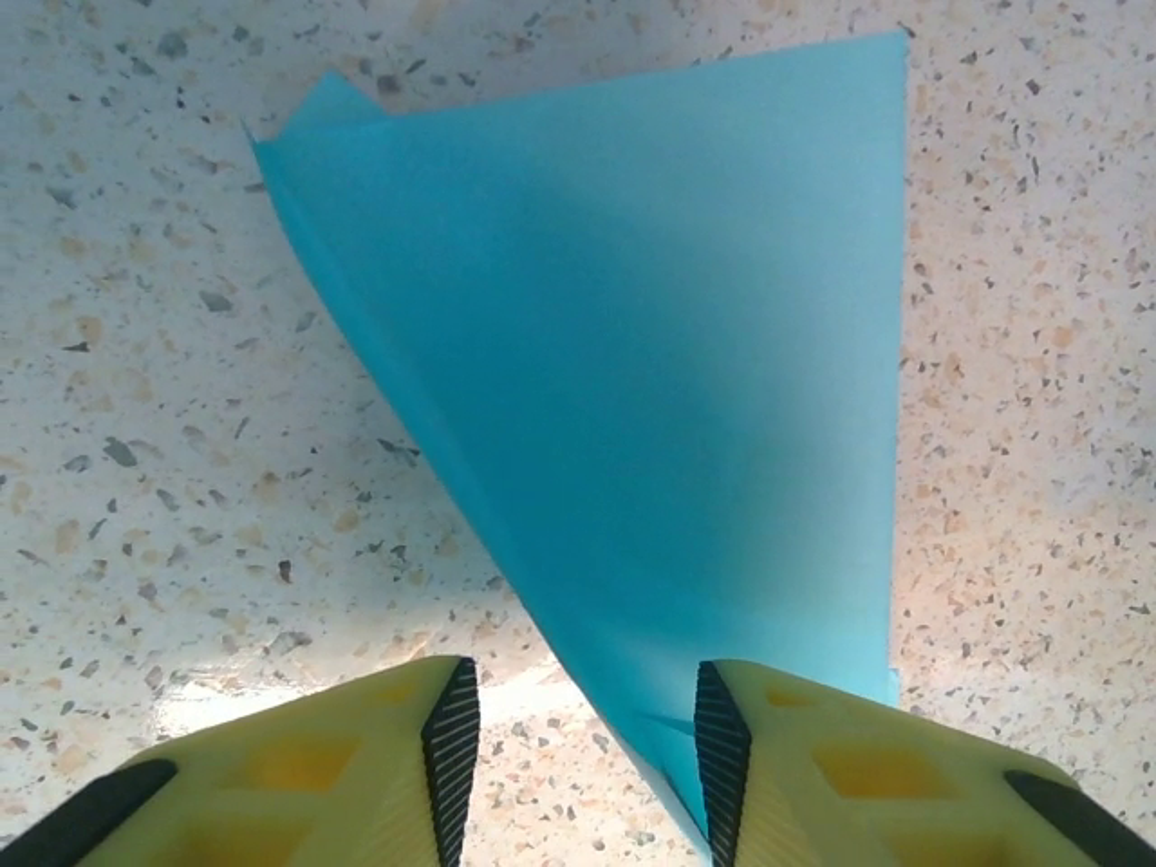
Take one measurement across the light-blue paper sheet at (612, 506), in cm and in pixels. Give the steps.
Physical span ≈ 11.4 cm
Edges: (580, 87), (631, 753)
Apparent span = √((631 - 580)² + (753 - 87)²) = 668 px
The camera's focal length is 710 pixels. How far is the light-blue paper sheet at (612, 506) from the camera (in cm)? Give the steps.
Depth = focal length × physical span / apparent span = 710 × 11.4 / 668 = 12.1 cm
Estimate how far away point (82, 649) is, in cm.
10.7
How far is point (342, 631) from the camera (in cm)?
11.4
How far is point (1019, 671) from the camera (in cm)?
14.3
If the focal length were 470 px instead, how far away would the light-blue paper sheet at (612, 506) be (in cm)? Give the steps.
Depth = focal length × physical span / apparent span = 470 × 11.4 / 668 = 8.0 cm
